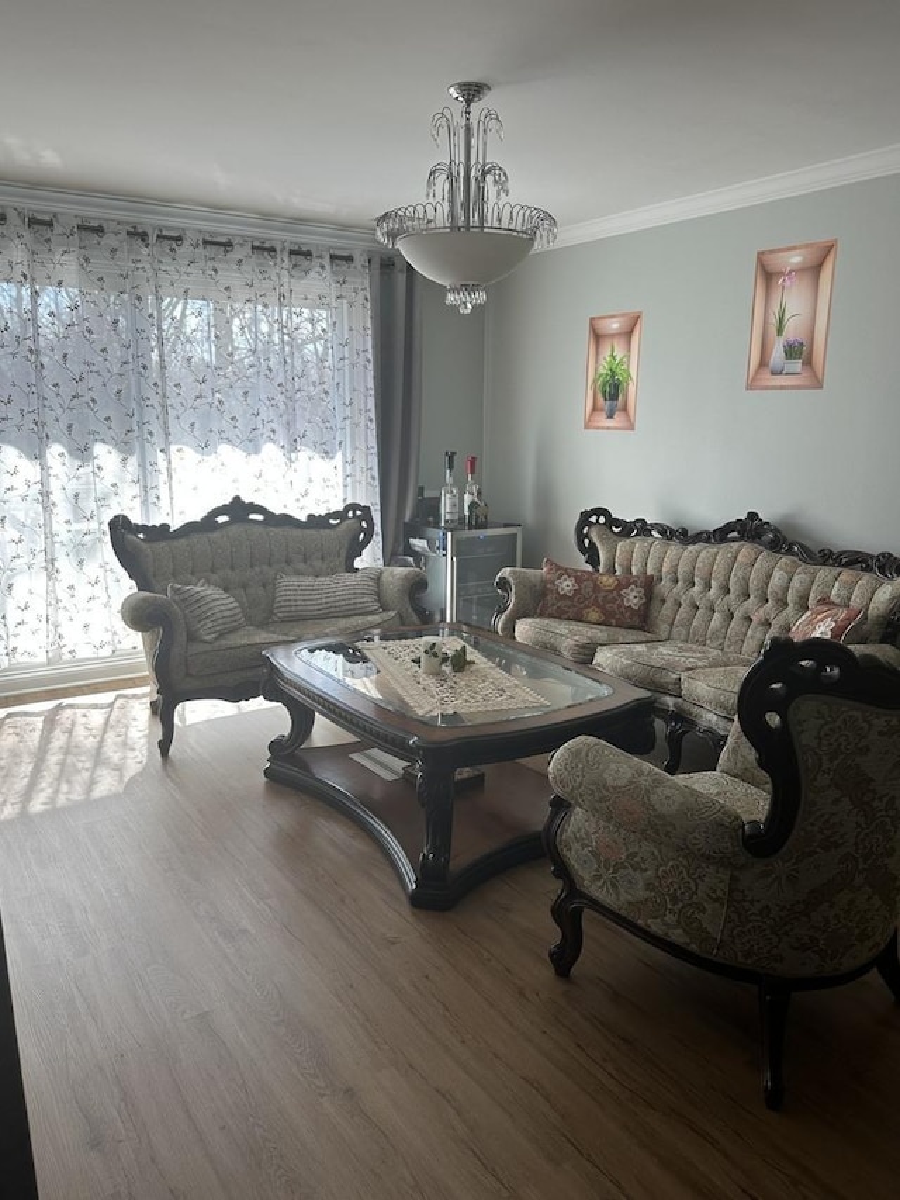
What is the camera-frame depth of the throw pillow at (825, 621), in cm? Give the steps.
Edges: (795, 621), (859, 620)
Real span across the view ~ 26.5 cm
Span in the image = sqrt((859 - 795)**2 + (621 - 620)**2) = 64 px
Focal length ~ 910 px
Depth = focal length * real span / span in the image = 910 * 26.5 / 64 = 376.8 cm
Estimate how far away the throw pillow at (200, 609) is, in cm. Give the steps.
Edges: (168, 598), (235, 598)
Real span across the view ~ 32.6 cm
Span in the image = 235 - 168 = 67 px
Depth = focal length * real span / span in the image = 910 * 32.6 / 67 = 442.8 cm
